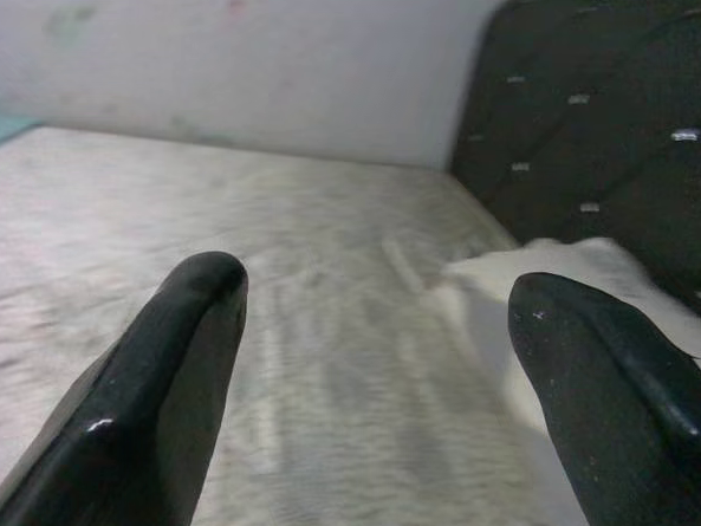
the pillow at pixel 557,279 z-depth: 3.6 inches
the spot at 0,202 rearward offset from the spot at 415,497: 15.5 inches
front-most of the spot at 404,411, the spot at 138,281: the spot at 404,411
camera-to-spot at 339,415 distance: 22.5 inches
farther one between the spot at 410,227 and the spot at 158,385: the spot at 410,227
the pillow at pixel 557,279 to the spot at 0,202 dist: 41.8 inches
